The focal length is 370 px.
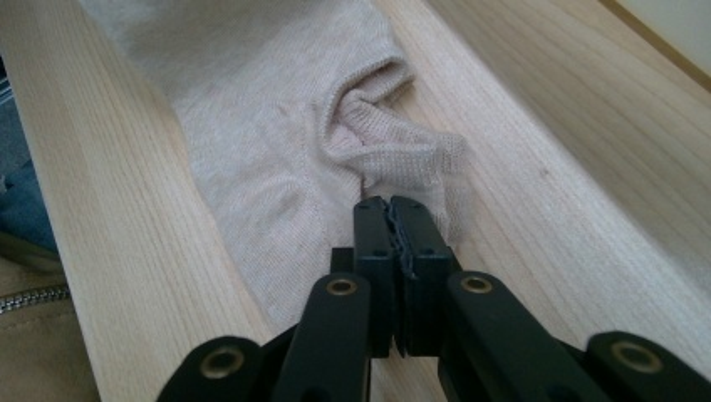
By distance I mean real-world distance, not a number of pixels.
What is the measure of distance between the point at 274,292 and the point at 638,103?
0.129 metres

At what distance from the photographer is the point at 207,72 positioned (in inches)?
5.75

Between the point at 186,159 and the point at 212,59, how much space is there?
4.3cm

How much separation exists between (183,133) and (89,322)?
2.97 inches

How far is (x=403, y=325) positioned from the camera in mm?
70

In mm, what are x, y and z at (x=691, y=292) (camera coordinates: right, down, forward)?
(90, 25, 97)

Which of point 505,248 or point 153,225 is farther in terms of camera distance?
point 153,225

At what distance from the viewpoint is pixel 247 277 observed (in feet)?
0.395

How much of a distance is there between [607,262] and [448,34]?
9.2cm

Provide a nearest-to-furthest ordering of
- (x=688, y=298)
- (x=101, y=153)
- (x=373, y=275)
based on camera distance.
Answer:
(x=373, y=275), (x=688, y=298), (x=101, y=153)

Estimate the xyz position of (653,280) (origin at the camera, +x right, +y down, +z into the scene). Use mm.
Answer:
(82, 22, 99)

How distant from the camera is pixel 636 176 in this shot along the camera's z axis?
10.7 centimetres

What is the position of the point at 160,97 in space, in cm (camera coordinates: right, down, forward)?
(-8.0, -4.2, 14.9)

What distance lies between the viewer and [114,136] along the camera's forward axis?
5.82 inches

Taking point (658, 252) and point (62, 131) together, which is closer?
point (658, 252)

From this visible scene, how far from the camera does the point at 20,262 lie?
0.197 meters

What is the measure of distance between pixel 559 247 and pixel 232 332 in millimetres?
103

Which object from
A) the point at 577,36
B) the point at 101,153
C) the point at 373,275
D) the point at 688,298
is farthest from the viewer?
the point at 101,153

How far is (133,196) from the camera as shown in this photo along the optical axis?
138mm

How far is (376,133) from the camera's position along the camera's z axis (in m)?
0.106

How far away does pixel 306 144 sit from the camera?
12.0 cm

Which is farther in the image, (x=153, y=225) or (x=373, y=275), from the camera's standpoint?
(x=153, y=225)

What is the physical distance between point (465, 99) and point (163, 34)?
0.119m
